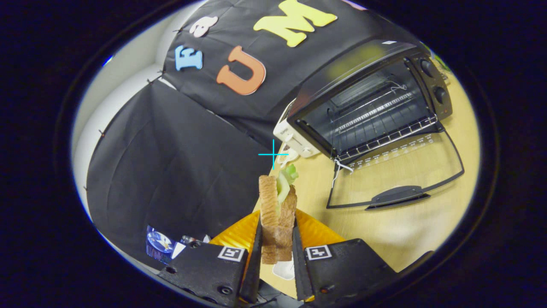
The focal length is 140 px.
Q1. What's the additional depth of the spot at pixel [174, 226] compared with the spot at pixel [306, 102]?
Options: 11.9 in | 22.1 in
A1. 11.9 in

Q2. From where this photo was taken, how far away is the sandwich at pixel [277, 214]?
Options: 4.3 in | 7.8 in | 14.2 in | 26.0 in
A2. 4.3 in

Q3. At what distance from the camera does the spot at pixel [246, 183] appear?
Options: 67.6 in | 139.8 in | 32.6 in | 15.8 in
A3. 32.6 in

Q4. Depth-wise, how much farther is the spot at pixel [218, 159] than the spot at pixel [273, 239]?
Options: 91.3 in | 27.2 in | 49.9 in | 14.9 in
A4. 27.2 in

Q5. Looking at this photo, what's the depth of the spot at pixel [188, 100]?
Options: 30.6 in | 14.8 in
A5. 30.6 in

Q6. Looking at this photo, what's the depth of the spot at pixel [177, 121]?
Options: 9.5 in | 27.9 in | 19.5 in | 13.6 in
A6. 27.9 in

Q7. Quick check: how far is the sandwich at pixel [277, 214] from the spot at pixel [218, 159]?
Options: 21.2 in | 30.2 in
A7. 30.2 in

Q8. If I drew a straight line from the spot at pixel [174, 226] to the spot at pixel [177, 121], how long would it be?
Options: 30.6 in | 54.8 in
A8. 30.6 in

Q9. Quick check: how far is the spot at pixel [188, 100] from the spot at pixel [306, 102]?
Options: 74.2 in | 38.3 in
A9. 38.3 in

